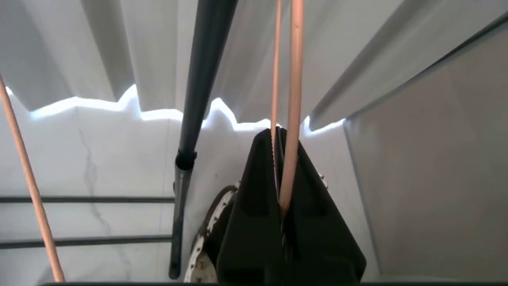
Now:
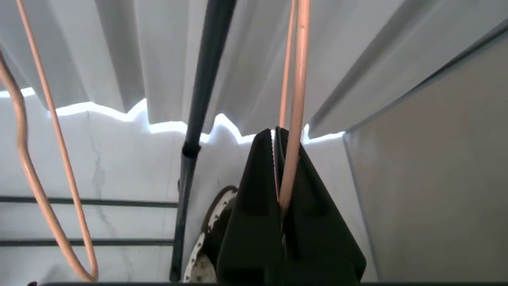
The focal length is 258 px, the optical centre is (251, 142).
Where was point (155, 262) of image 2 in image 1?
[154, 260]
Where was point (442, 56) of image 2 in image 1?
[452, 40]
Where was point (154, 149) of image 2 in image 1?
[148, 143]
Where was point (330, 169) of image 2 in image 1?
[331, 159]
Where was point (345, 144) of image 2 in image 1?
[346, 132]
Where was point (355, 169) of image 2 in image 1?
[355, 158]
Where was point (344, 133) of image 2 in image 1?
[344, 120]
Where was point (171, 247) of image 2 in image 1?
[169, 243]
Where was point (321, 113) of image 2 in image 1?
[322, 101]
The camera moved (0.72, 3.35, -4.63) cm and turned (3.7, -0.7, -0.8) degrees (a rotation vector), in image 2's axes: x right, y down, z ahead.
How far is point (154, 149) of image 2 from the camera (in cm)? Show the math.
In image 1: (148, 143)
Lens distortion: small
Without the rotation = (148, 143) rotated by (-3.7, 0.7, 0.8) degrees = (151, 158)
Disparity in y = 158 − 149 = 9 px, too small to triangulate
Estimated depth ≈ 112.2 cm
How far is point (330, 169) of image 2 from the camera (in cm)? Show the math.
In image 1: (331, 159)
Lens distortion: small
Without the rotation = (331, 159) rotated by (-3.7, 0.7, 0.8) degrees = (335, 177)
Disparity in y = 177 − 169 = 8 px, too small to triangulate
Estimated depth ≈ 136.2 cm
